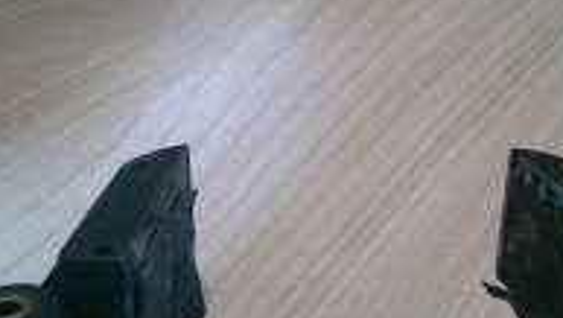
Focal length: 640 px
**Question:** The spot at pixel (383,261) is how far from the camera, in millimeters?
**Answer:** 195 millimeters

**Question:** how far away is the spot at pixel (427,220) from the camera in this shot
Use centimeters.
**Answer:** 20.7 centimeters

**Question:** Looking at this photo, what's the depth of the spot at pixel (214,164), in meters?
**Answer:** 0.188 meters

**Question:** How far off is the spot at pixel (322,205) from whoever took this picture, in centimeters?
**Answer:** 19.5 centimeters

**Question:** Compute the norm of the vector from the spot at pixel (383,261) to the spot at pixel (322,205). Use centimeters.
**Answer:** 2.6 centimeters

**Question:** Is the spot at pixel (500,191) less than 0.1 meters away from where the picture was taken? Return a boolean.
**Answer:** false

